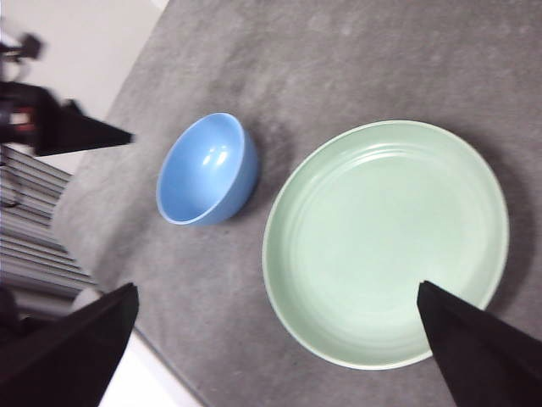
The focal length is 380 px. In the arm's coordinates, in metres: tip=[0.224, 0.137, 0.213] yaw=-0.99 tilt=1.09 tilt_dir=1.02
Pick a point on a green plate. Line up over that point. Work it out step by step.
Green plate: pixel (395, 205)
Spot straight below the gripper: (459, 372)
Error right in the image ≈ -0.018 m
Error up in the image ≈ 0.128 m
Image right, in the arm's axes = (cos(yaw), sin(yaw)) = (cos(-0.99), sin(-0.99)) = (0.549, -0.836)
Image up, in the arm's axes = (-sin(yaw), cos(yaw)) = (0.836, 0.549)
Move = error right × image right + error up × image up = -0.018 × (0.549, -0.836) + 0.128 × (0.836, 0.549) = (0.097, 0.085) m
Goal = tip + move = (0.224, 0.137) + (0.097, 0.085) = (0.321, 0.222) m
Length of the move = √(0.097² + 0.085²) = 0.129 m
Lined up to begin with (within 0.02 m)? 0.129 ≥ 0.02, so no
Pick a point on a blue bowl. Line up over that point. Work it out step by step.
Blue bowl: pixel (207, 177)
Spot straight below the gripper: (459, 372)
Error right in the image ≈ -0.241 m
Error up in the image ≈ 0.242 m
Image right, in the arm's axes = (cos(yaw), sin(yaw)) = (cos(-0.99), sin(-0.99)) = (0.549, -0.836)
Image up, in the arm's axes = (-sin(yaw), cos(yaw)) = (0.836, 0.549)
Move = error right × image right + error up × image up = -0.241 × (0.549, -0.836) + 0.242 × (0.836, 0.549) = (0.070, 0.334) m
Goal = tip + move = (0.224, 0.137) + (0.070, 0.334) = (0.294, 0.471) m
Length of the move = √(0.070² + 0.334²) = 0.341 m
Lined up to begin with (within 0.02 m)? 0.341 ≥ 0.02, so no
